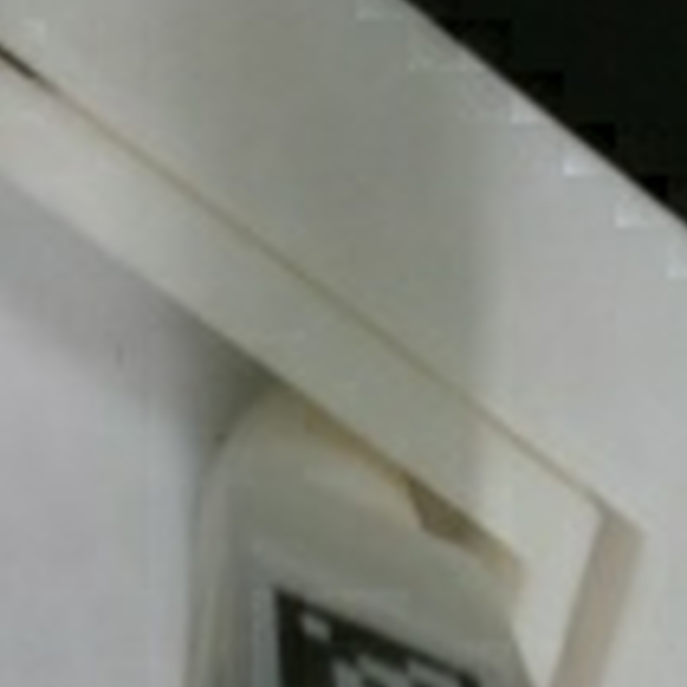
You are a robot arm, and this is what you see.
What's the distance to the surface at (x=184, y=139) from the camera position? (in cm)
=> 10.9 cm
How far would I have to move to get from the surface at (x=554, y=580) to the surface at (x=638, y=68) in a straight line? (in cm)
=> 4.5 cm
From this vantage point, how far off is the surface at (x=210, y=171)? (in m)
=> 0.110 m
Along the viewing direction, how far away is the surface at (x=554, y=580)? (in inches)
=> 4.7 in
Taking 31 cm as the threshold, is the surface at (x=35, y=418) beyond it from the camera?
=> nope
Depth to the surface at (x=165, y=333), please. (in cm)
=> 13.7 cm
